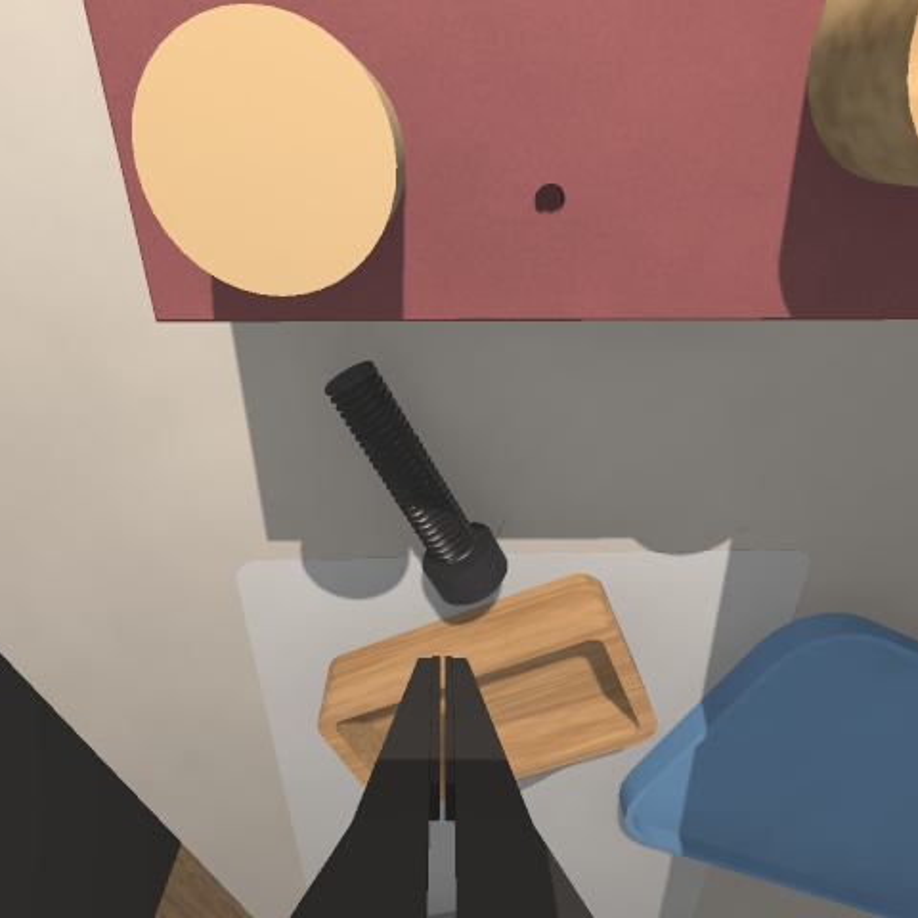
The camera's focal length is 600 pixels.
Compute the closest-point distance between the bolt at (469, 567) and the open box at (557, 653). Roughly 2.1 cm
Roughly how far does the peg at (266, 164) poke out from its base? Roughly 2.2 cm
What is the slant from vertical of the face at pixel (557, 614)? Roughly 0 degrees
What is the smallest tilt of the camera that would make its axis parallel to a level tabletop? Roughly 62 degrees
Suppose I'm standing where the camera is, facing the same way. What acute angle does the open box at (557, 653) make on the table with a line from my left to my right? Roughly 24 degrees
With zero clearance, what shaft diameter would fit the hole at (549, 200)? Roughly 0.4 cm
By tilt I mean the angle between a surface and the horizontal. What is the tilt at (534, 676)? Roughly 0 degrees
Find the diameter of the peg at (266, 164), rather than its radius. Roughly 2.8 cm
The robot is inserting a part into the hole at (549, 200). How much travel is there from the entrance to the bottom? Roughly 0.3 cm
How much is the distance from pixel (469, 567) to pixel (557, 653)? Roughly 6.6 cm
